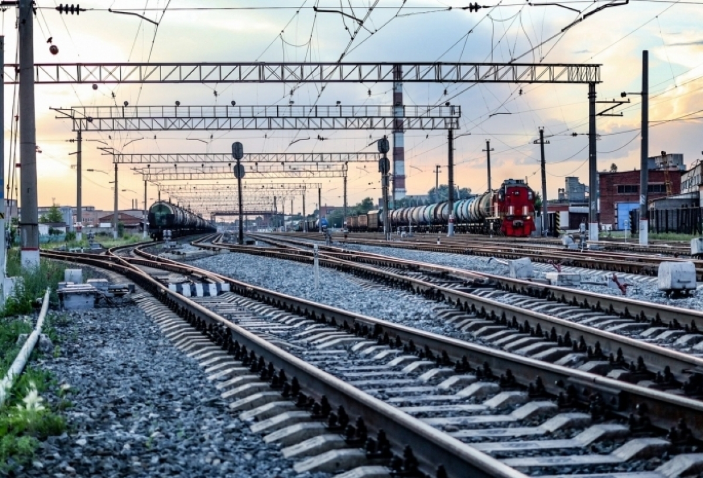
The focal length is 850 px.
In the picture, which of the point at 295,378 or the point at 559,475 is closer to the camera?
the point at 559,475

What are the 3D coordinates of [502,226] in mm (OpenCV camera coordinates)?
(8033, -637, 45281)

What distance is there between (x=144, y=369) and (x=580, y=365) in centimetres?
417

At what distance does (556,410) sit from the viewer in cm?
590

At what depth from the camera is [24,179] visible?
18.5 meters

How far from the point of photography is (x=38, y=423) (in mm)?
5777

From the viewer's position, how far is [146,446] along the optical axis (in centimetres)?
548

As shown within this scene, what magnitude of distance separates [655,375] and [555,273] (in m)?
8.28

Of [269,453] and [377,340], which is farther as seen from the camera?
[377,340]

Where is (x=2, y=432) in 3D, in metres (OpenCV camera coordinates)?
(-2.30, 1.27, 5.62)

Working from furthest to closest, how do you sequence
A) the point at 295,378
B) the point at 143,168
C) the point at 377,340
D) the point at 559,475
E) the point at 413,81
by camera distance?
1. the point at 143,168
2. the point at 413,81
3. the point at 377,340
4. the point at 295,378
5. the point at 559,475

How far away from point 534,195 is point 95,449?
42.4 metres

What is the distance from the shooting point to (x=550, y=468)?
15.4 feet

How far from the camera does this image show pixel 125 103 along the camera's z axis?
43.3m

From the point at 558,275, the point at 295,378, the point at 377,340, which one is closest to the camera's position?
the point at 295,378

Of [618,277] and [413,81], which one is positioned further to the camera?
[413,81]

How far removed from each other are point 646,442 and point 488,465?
56.6 inches

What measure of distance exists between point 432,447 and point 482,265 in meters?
17.2

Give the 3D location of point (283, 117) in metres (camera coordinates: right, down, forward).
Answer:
(-3.58, -6.38, 44.78)

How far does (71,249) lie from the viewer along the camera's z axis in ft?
136

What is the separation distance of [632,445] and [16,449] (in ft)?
12.2

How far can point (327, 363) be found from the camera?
823 centimetres

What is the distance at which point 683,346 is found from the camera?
883cm
